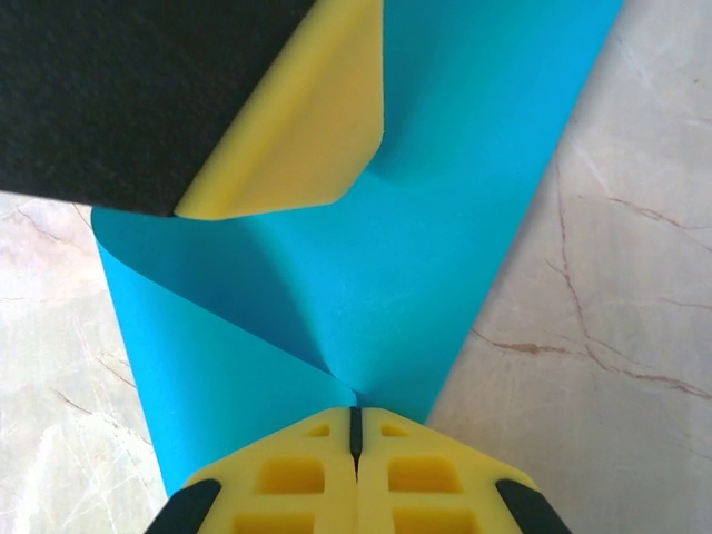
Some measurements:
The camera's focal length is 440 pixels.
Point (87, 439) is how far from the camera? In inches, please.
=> 5 inches
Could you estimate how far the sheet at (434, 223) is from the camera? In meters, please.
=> 0.09 meters
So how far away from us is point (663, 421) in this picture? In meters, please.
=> 0.07 meters
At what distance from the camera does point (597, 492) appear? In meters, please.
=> 0.08 meters
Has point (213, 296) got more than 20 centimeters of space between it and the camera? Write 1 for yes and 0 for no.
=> 0
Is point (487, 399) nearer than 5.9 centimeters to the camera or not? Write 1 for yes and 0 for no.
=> 0
